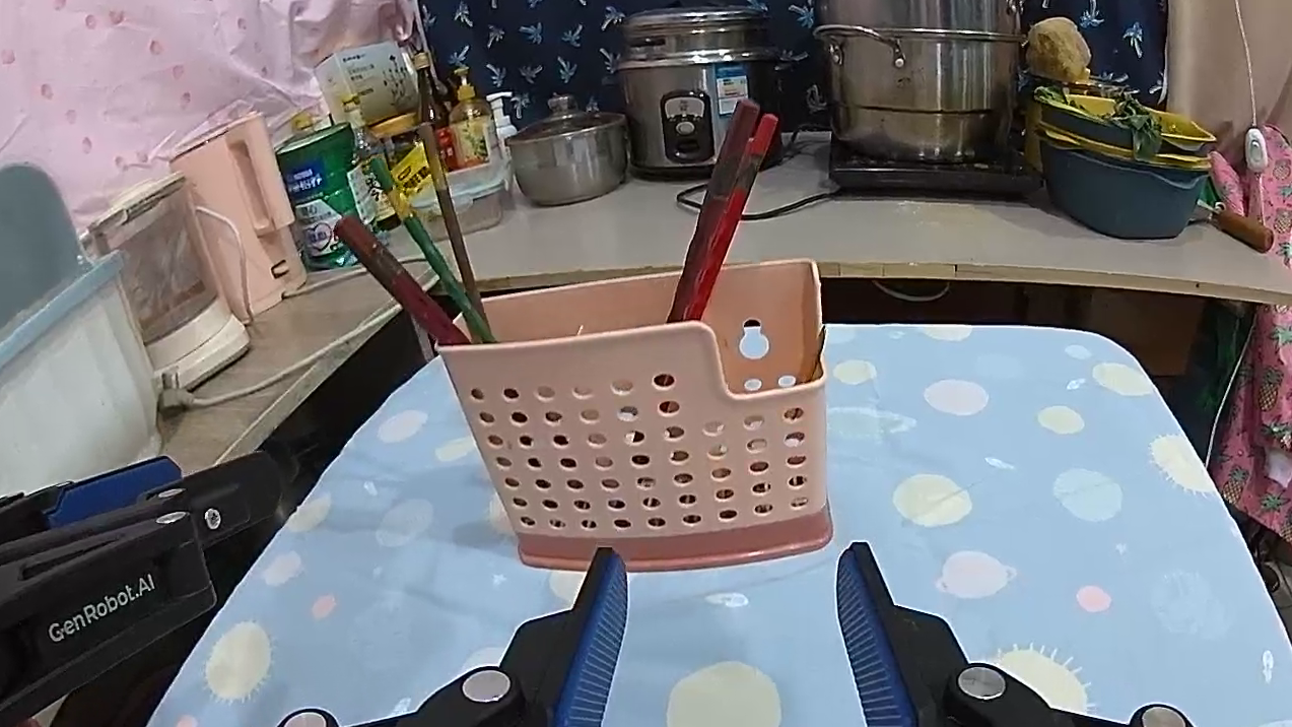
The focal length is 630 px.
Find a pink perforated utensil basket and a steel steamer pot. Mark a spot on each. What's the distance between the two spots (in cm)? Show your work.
Pink perforated utensil basket: at (674, 445), depth ~ 30.2 cm
Steel steamer pot: at (916, 0), depth ~ 61.0 cm
Difference across the image ~ 56.1 cm
Depth difference = 61.0 - 30.2 = 30.8 cm
Straight-line distance = sqrt(difference across the image**2 + depth difference**2) = sqrt(56.1**2 + 30.8**2) = 64.0 cm
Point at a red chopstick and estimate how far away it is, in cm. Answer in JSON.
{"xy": [425, 312], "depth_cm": 27.2}
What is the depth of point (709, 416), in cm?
29.3
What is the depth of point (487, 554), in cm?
36.4
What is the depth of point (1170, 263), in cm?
57.1
